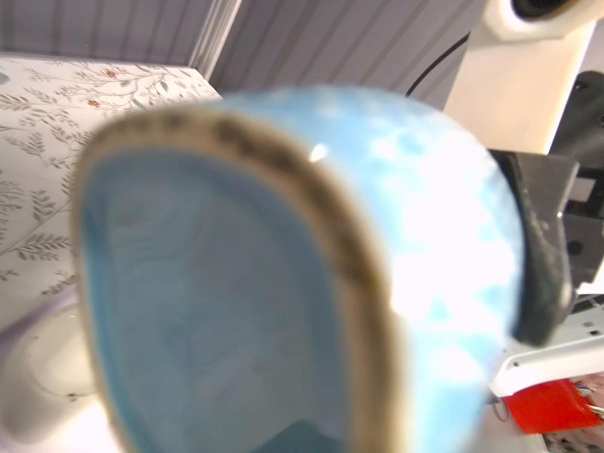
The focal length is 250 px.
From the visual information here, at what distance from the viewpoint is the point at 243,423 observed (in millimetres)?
45

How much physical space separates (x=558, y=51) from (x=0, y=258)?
39.9 cm

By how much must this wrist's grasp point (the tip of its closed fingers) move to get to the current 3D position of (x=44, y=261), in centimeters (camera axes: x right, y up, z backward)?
(-24.8, 2.0, -14.9)

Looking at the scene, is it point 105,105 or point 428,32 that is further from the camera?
point 428,32

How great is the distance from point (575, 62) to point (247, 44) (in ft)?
2.19

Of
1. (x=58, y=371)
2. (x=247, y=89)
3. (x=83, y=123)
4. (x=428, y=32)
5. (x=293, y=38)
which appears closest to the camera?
(x=58, y=371)

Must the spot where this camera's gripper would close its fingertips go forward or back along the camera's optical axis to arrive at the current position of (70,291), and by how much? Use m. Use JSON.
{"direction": "forward", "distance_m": 0.141}

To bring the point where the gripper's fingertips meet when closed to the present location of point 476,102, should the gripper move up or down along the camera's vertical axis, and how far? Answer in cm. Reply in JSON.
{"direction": "up", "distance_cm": 10.2}

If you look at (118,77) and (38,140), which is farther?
(118,77)

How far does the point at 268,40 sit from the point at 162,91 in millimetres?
268

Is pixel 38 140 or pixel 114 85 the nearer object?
pixel 38 140

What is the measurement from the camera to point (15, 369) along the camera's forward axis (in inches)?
5.40

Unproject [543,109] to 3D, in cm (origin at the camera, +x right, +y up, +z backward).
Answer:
(9.7, 4.4, -10.3)

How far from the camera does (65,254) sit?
0.26 meters

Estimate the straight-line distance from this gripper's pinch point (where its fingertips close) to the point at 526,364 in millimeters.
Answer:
372

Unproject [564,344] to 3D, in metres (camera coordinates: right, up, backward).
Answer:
(0.309, -0.130, -0.302)

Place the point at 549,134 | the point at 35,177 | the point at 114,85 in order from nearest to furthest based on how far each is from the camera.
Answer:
the point at 549,134, the point at 35,177, the point at 114,85

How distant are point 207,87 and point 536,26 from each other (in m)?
0.66

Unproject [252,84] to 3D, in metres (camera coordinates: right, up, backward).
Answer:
(-0.126, 0.339, -0.647)

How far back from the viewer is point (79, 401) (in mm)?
139

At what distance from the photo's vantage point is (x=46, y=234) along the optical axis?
256 millimetres

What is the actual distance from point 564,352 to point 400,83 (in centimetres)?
48.7

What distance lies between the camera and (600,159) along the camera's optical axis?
0.501 feet

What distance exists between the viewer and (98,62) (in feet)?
1.42

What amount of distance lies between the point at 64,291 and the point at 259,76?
0.58m

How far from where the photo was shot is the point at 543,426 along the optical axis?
593mm

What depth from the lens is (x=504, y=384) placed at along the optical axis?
334 millimetres
